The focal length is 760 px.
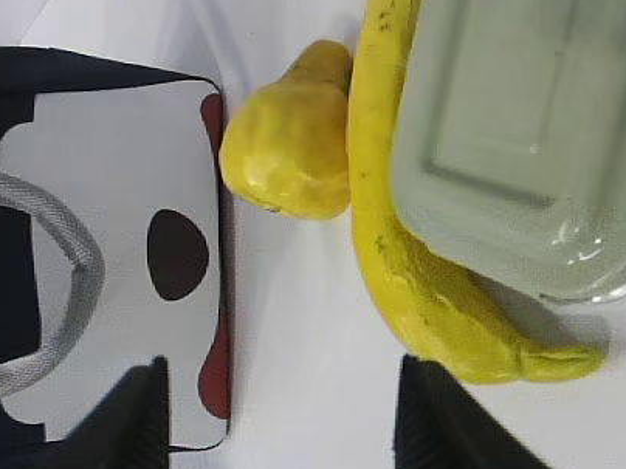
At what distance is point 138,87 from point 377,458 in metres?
0.269

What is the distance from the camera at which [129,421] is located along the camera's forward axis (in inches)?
3.71

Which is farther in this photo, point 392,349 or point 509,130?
point 392,349

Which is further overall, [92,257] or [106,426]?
[92,257]

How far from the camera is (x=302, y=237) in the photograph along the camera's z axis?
1.346ft

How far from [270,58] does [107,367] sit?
0.200 m

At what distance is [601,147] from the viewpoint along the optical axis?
192 mm

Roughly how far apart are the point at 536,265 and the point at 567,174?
26 millimetres

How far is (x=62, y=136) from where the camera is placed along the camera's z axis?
1.449ft

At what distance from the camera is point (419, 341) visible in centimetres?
28.4

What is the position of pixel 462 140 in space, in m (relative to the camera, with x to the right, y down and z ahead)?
(0.045, -0.028, 0.231)

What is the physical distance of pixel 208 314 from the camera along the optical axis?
1.494 ft

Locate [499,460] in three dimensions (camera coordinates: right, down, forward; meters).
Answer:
(0.021, 0.026, 0.087)

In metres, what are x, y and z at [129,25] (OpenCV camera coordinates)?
(-0.154, -0.176, 0.639)

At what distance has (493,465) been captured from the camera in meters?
0.086

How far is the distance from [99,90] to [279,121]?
0.187 m

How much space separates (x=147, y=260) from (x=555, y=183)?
279mm

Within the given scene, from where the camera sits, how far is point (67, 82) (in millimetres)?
461

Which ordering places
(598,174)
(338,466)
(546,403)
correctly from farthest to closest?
(338,466) > (546,403) > (598,174)

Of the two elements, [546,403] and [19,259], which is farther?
[19,259]

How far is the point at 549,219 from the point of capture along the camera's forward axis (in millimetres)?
203

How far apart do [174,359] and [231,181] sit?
14.3cm

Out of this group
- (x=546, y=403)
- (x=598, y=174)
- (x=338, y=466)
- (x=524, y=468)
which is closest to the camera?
(x=524, y=468)
